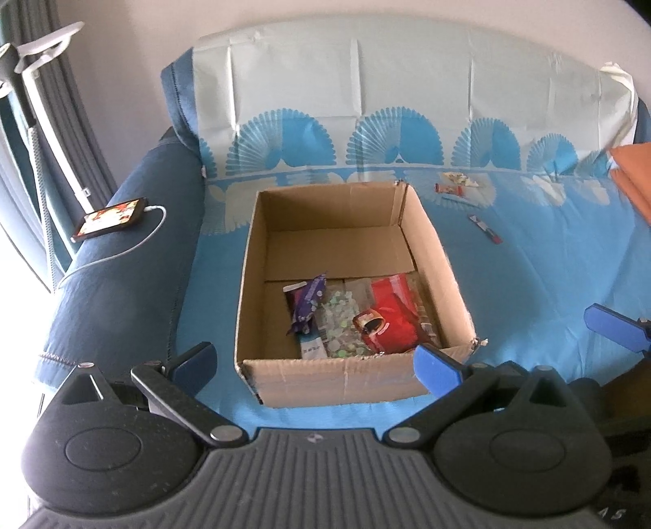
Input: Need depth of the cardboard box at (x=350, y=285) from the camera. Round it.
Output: Approx. 50 centimetres.
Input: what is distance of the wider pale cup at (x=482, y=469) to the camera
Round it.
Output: No wider pale cup visible.
